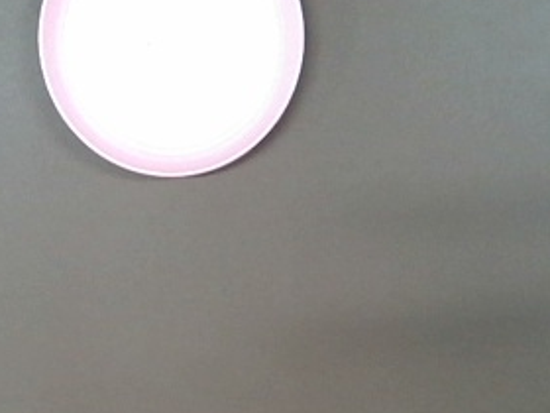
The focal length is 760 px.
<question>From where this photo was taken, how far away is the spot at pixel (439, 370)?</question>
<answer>649 millimetres</answer>
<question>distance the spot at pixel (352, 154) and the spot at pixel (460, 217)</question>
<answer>102 millimetres</answer>
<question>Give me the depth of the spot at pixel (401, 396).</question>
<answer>649 millimetres</answer>
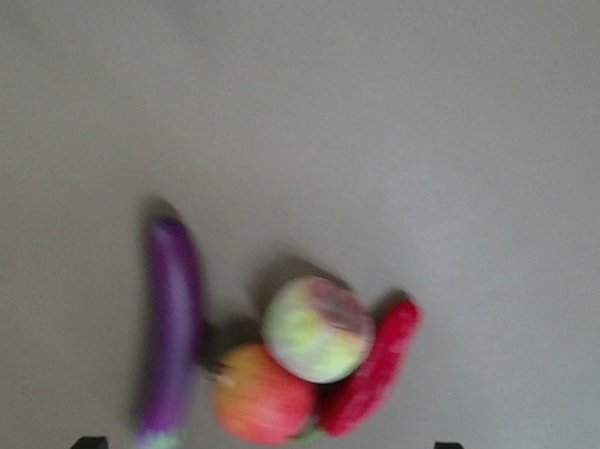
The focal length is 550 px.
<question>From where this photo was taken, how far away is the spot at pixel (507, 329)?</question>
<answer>456 millimetres</answer>
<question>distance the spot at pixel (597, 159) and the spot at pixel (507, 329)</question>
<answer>152 millimetres</answer>
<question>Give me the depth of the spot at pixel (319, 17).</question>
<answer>362 millimetres</answer>
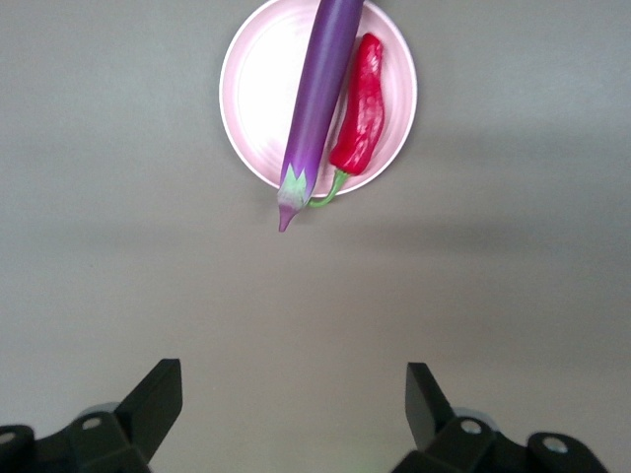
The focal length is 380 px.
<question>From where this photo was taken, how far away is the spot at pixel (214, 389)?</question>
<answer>527 millimetres</answer>
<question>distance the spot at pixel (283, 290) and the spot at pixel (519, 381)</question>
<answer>328 millimetres</answer>
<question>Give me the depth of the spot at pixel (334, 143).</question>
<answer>410 millimetres</answer>
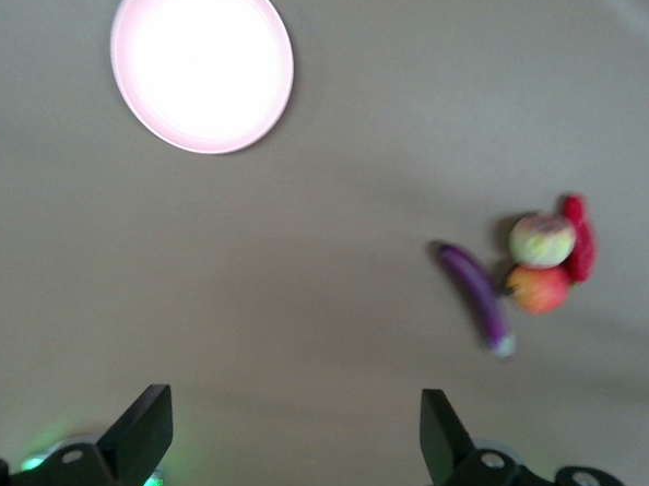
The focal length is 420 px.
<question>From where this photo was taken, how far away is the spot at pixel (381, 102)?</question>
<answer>536 millimetres</answer>
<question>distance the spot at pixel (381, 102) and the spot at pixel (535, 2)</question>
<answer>220 millimetres</answer>
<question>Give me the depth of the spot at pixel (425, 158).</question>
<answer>567 millimetres</answer>
